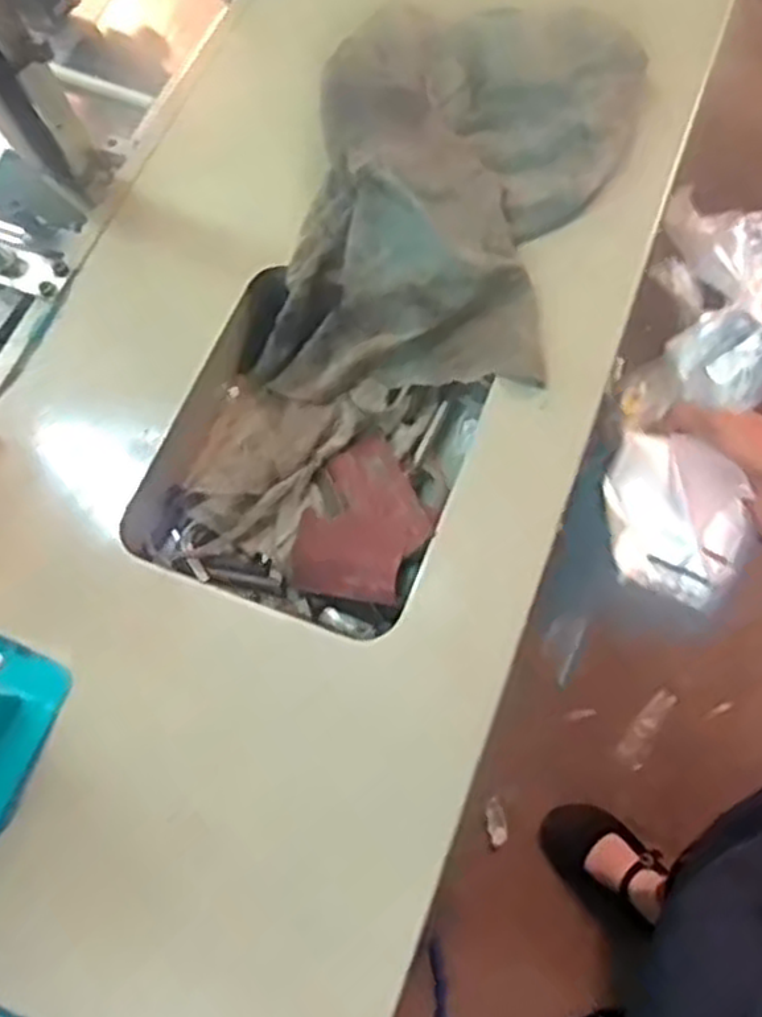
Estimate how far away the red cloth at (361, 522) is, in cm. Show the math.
Edges: (383, 438), (310, 594)
Actual size ≈ 9.6 cm
Apparent size = √((383 - 310)² + (594 - 438)²) = 172 px
Focal length ≈ 890 px
Distance from the camera = focal length · actual size / apparent size = 890 · 9.6 / 172 = 49.7 cm
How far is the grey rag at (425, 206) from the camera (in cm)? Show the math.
Edges: (392, 11), (392, 391)
Actual size ≈ 24.1 cm
Apparent size = 391 - 11 = 380 px
Distance from the camera = focal length · actual size / apparent size = 890 · 24.1 / 380 = 56.4 cm
